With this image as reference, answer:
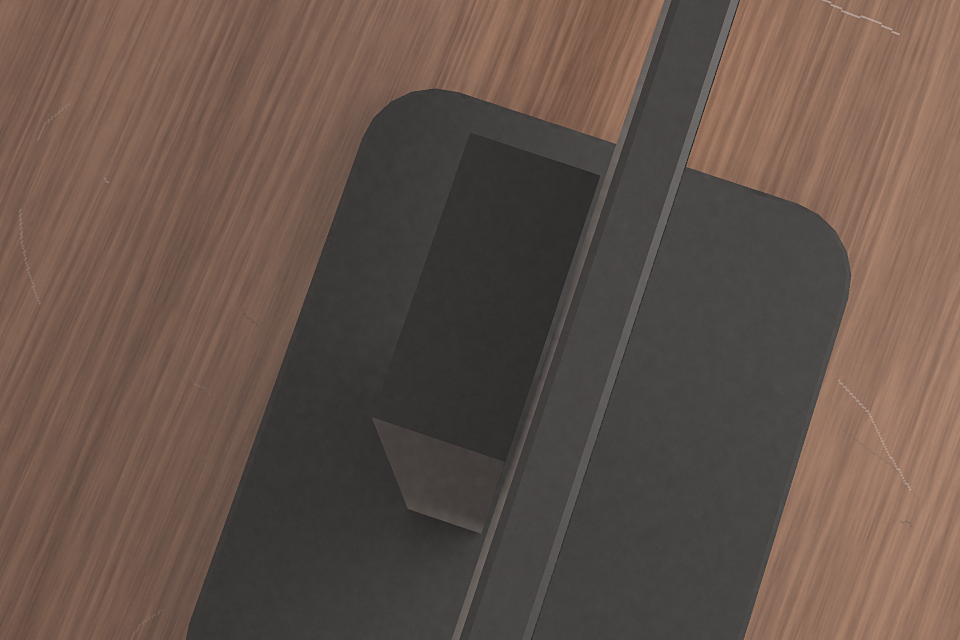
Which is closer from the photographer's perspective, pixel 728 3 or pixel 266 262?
pixel 728 3

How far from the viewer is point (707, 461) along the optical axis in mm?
597

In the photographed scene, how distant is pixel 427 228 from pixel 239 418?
88 mm

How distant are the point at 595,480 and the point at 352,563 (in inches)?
3.26

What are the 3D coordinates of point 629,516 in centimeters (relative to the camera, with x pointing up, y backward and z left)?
(-6.3, -59.4, -4.8)

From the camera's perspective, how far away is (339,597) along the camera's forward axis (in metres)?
0.588

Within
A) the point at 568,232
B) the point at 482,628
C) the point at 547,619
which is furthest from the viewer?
the point at 547,619

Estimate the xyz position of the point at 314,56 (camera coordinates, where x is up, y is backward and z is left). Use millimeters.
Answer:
(90, -627, 56)

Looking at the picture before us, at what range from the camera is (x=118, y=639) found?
1.952 ft

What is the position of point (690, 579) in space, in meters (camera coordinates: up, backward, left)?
(-0.083, -0.591, -0.068)

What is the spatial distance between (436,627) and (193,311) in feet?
0.434

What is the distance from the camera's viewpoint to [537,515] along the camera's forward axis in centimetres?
21.8

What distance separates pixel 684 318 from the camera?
0.605 metres

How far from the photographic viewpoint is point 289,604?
0.588 m

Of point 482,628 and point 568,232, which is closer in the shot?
point 482,628

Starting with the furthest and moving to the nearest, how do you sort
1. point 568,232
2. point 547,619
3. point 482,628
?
point 547,619, point 568,232, point 482,628

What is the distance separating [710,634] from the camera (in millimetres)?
588

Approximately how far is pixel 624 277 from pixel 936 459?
16.17 inches

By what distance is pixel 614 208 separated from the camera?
8.85 inches

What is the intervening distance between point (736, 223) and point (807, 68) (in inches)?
2.50

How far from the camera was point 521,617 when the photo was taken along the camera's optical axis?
217mm

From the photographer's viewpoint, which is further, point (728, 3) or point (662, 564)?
point (662, 564)

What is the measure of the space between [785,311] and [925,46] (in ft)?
0.355
